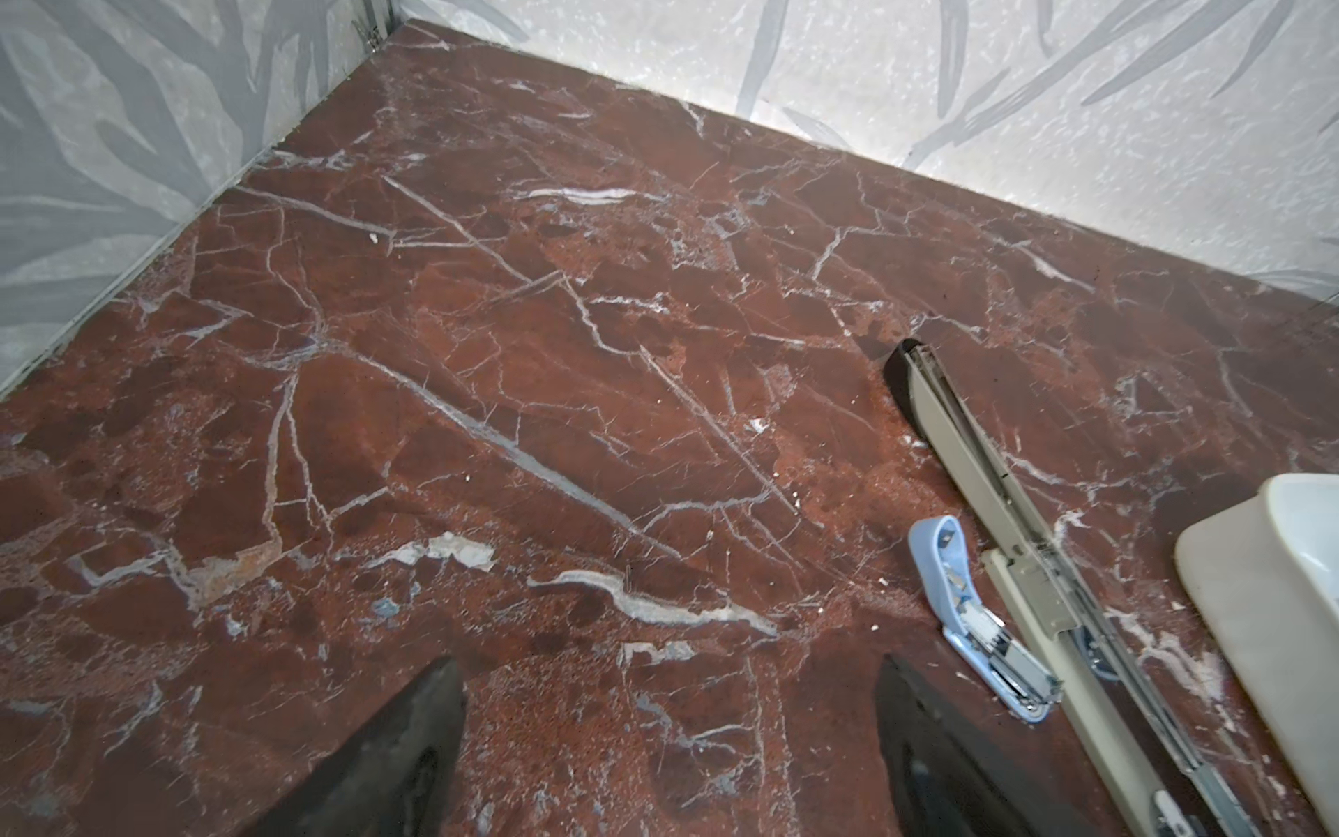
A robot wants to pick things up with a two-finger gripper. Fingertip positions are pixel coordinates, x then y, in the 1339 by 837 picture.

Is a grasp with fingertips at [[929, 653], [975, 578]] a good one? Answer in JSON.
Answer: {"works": true}

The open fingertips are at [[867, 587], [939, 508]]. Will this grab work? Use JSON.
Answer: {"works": true}

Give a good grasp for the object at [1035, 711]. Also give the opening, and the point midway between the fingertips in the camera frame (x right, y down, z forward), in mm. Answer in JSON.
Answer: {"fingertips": [[924, 651], [978, 578]], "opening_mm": 60, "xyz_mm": [155, 99, 255]}

